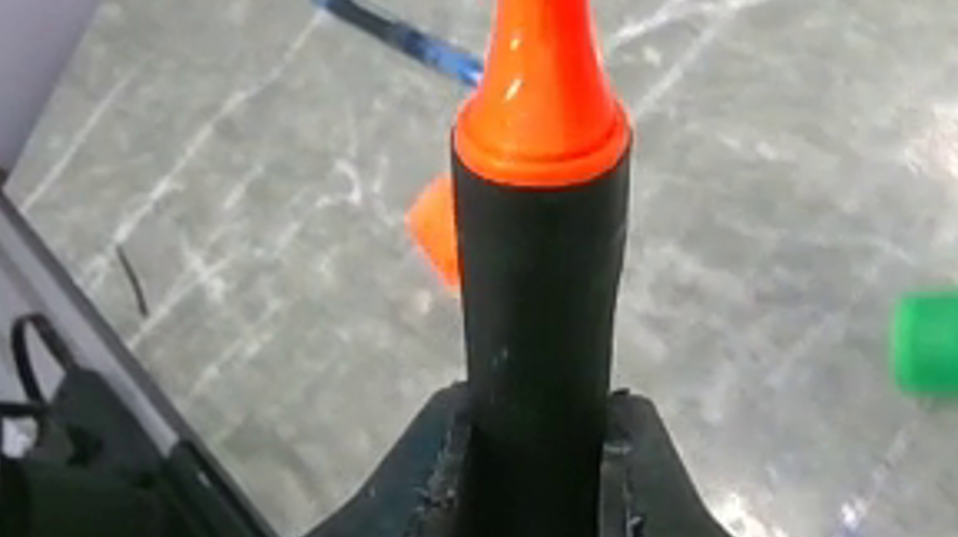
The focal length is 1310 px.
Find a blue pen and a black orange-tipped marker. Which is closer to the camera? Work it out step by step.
Blue pen: pixel (339, 4), depth ≈ 53.5 cm
Black orange-tipped marker: pixel (545, 124), depth ≈ 11.5 cm
Comparison: 11.5 < 53.5
Closer: black orange-tipped marker
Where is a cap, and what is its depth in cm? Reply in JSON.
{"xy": [956, 346], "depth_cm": 32.0}
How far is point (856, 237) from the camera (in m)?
0.362
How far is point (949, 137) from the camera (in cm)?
35.2
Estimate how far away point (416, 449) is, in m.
0.122
